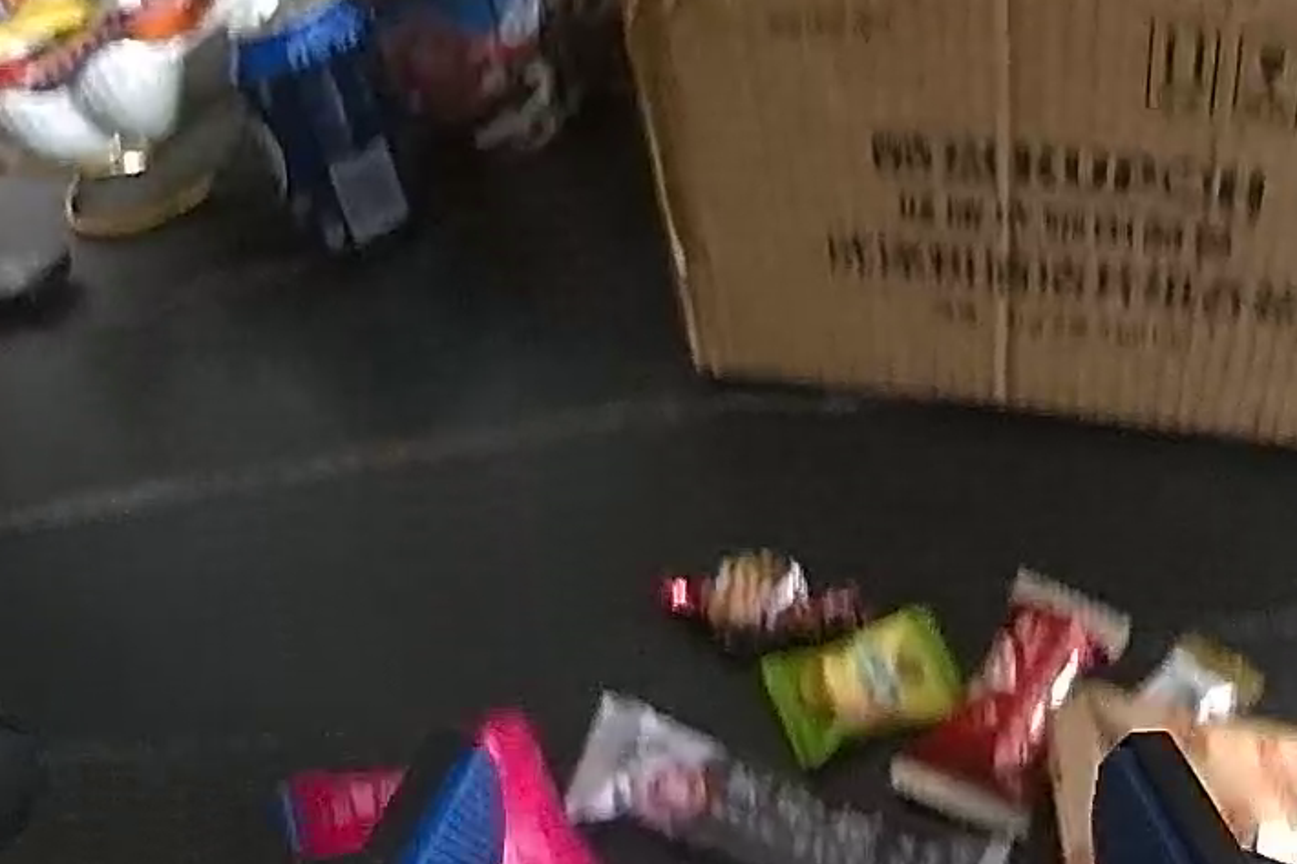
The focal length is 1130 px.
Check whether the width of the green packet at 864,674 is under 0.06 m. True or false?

True

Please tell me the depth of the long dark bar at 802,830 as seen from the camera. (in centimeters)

24.6

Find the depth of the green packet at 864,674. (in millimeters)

278

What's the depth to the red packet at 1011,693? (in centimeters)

26.1

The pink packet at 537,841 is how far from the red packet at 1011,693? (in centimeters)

11.8

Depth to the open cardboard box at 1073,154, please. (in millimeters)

276

